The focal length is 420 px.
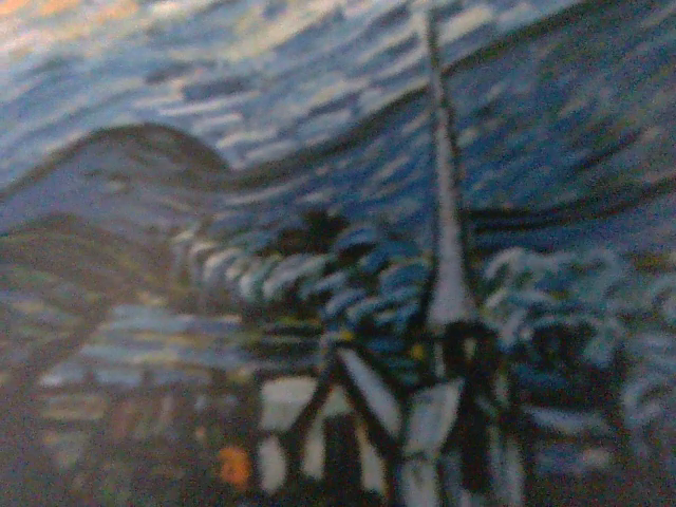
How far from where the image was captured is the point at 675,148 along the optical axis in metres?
0.096

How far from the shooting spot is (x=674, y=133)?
0.317ft
